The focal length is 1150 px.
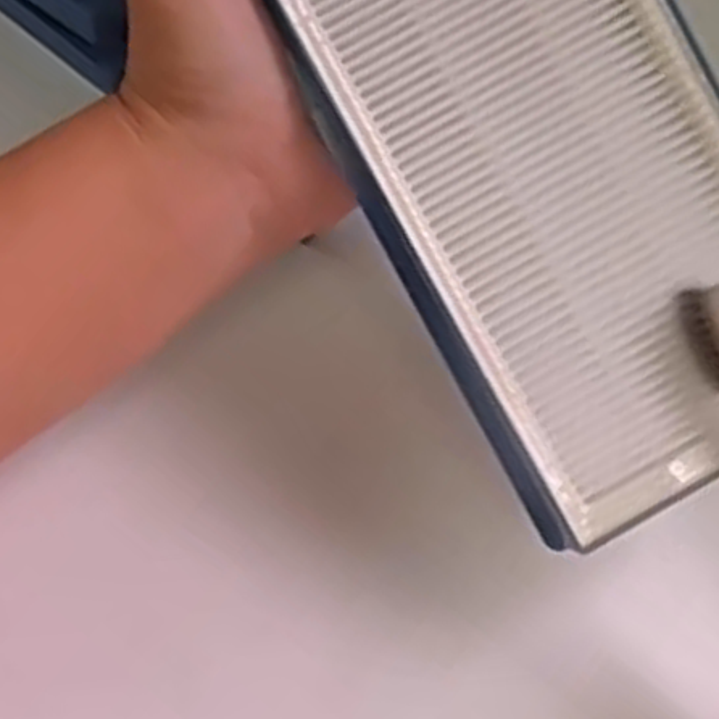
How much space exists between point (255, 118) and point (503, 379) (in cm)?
8.4

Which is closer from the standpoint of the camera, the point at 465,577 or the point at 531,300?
the point at 531,300

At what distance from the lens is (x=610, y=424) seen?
0.281m

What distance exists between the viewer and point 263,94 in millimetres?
263

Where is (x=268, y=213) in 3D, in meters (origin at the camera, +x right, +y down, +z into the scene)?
(-0.022, -0.036, 0.279)

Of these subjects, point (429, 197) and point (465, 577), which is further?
point (465, 577)

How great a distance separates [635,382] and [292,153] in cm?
9.8

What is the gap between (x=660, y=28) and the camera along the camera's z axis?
0.912 ft

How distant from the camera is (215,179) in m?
0.269

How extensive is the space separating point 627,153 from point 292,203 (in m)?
0.082

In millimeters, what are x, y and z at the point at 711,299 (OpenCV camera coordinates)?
(80, -14, 273)

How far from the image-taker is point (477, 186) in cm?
27.8

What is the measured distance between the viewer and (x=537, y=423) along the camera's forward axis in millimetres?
277

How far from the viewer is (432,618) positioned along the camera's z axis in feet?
1.063

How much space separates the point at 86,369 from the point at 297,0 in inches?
4.05

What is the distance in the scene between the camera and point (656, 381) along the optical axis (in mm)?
282

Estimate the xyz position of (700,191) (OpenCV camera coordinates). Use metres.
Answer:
(0.081, -0.041, 0.284)

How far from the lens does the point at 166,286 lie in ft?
0.918

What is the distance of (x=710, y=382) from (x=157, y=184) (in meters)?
0.139

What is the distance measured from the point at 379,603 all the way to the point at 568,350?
3.75 inches
